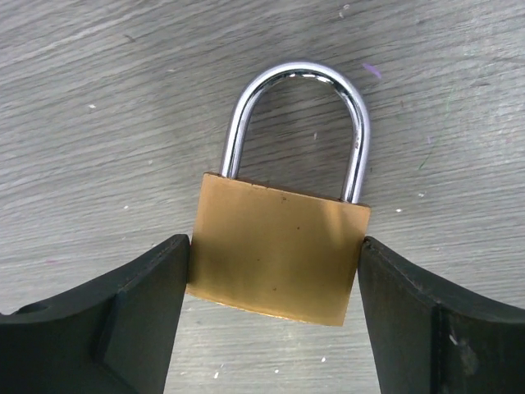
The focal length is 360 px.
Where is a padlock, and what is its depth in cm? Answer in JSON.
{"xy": [276, 240], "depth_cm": 13.6}
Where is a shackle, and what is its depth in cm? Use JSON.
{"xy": [294, 69], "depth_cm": 13.6}
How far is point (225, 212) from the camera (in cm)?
13.6
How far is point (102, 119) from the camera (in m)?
0.163
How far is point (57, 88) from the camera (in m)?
0.159
